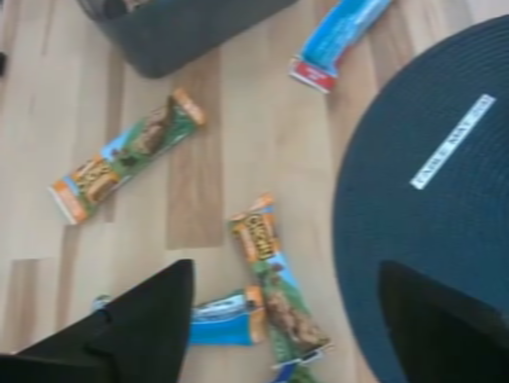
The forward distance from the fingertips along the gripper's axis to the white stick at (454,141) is 8.0 inches.
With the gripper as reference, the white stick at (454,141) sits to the right.
